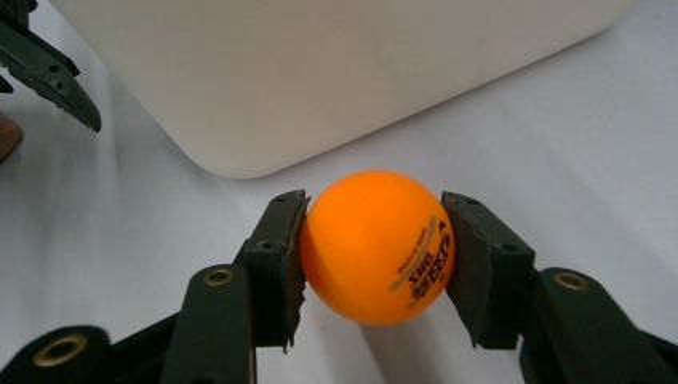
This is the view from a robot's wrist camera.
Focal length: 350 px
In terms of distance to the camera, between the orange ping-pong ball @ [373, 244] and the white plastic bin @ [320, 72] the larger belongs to the white plastic bin.
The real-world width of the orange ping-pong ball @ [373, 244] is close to 0.033 metres.
